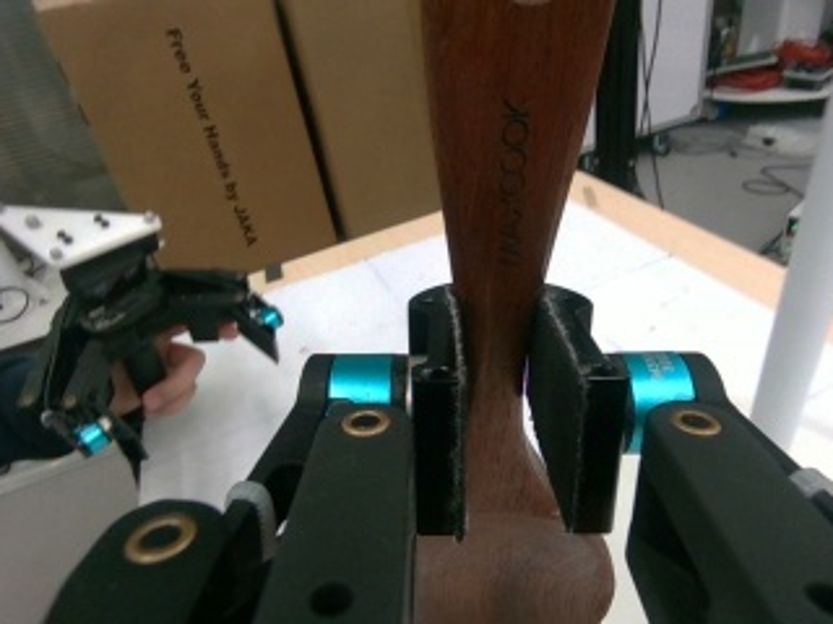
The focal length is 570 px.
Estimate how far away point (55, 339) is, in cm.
33.2
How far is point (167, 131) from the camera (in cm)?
162.7
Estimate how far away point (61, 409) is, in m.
0.301
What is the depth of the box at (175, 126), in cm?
161.5
